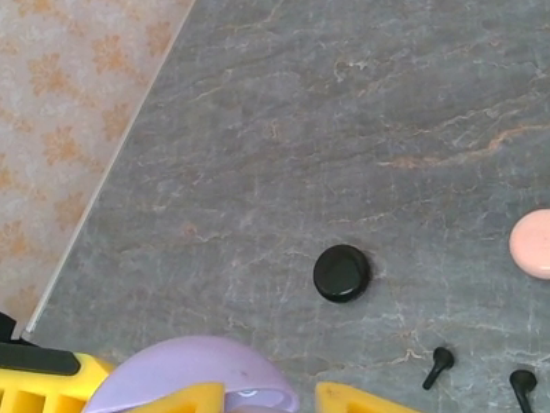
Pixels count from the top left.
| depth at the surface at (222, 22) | 68.6cm |
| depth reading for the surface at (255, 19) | 65.3cm |
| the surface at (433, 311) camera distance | 40.9cm |
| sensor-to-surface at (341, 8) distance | 58.2cm |
